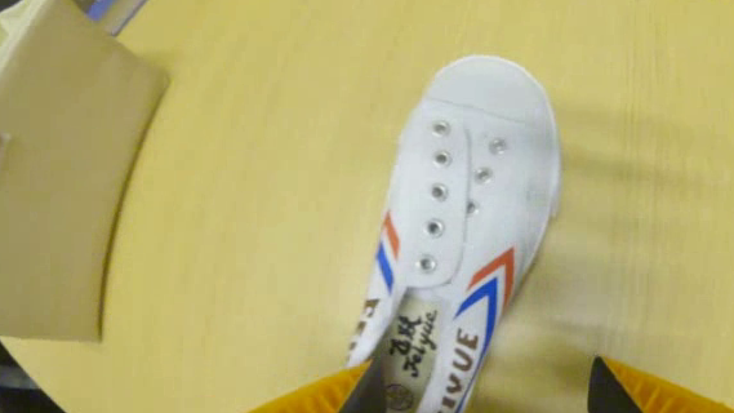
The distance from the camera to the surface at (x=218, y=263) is 25.3 cm.
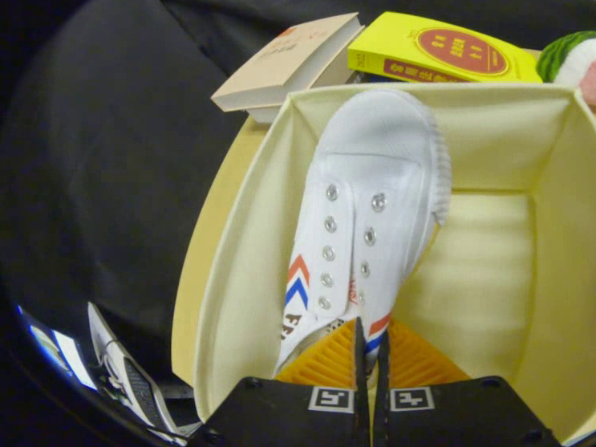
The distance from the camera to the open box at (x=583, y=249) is 7.5 cm.
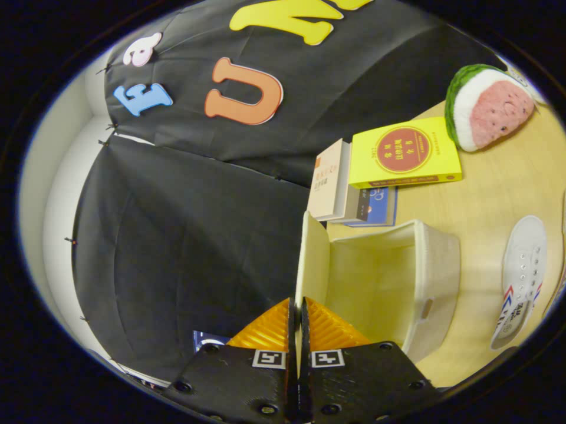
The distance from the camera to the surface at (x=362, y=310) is 32.6 cm.
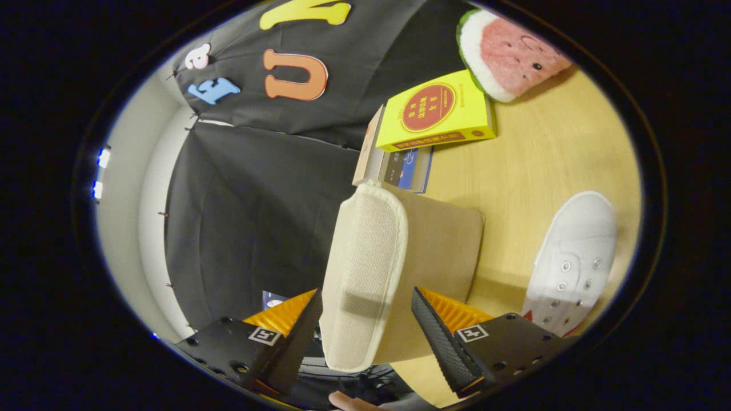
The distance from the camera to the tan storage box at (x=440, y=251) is 17.2 cm.
